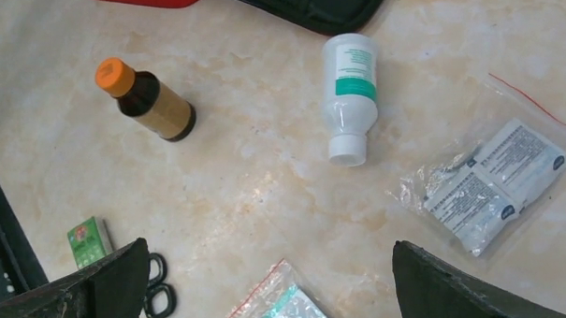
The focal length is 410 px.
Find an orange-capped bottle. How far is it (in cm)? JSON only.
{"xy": [152, 105], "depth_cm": 35.3}
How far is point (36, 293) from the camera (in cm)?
9.5
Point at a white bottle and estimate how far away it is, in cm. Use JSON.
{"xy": [351, 49], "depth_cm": 31.4}
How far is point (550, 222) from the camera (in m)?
0.27
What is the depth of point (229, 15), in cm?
42.9
